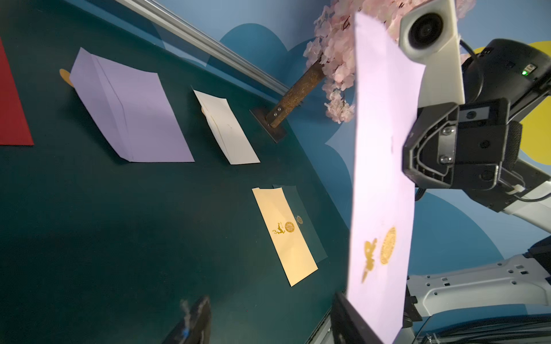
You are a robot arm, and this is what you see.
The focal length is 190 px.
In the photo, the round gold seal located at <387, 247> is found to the right of the gripper.
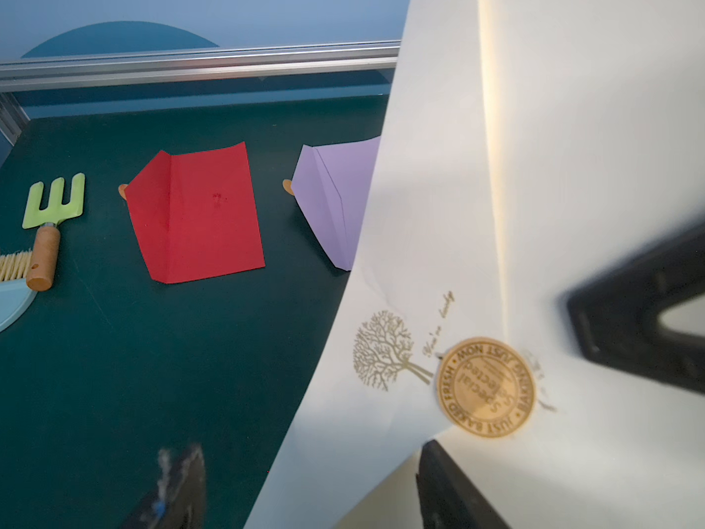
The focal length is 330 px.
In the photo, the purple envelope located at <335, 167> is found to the right of the gripper.
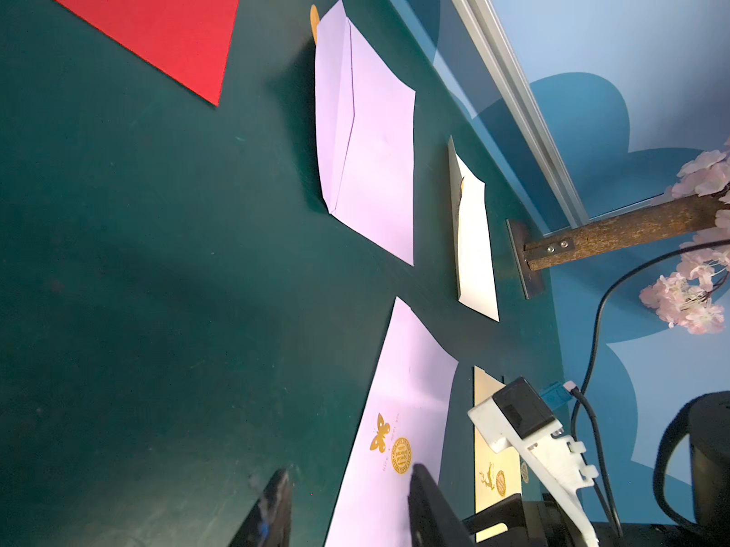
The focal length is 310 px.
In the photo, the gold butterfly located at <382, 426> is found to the right of the gripper.
